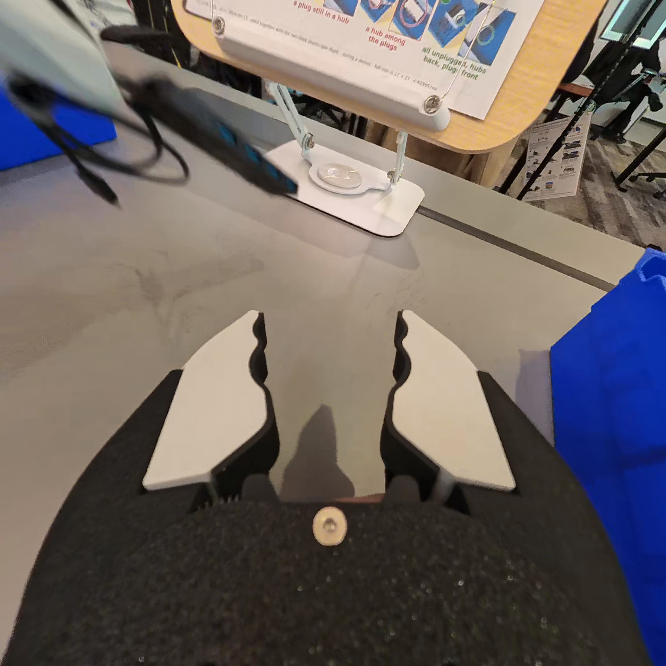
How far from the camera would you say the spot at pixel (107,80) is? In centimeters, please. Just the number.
11.4
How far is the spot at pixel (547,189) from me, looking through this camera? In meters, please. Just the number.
1.818
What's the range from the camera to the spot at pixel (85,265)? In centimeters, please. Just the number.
22.8
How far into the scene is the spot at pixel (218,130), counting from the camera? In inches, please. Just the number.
5.3
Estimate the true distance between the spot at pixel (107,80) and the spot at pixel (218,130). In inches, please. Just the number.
1.7
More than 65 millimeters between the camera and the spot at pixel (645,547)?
yep
